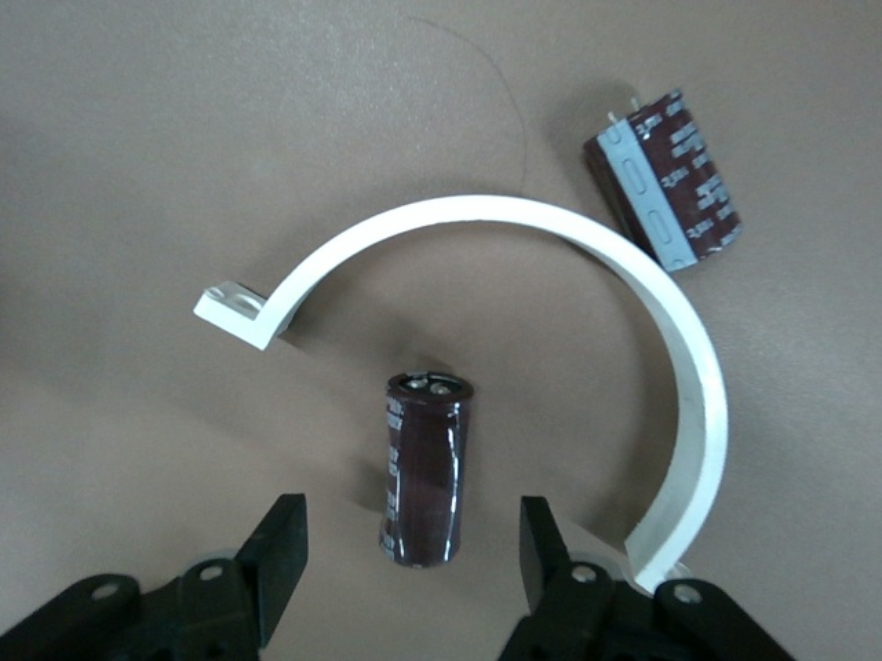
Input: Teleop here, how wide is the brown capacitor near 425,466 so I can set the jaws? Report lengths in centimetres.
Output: Approx. 2.4 cm
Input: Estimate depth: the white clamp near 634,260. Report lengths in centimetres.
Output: Approx. 16.0 cm
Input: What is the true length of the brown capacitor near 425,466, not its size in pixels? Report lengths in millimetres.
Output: Approx. 65 mm
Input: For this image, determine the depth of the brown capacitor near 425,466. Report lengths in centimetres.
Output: Approx. 16.7 cm
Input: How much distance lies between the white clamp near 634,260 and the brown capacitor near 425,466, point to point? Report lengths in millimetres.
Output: Approx. 90 mm
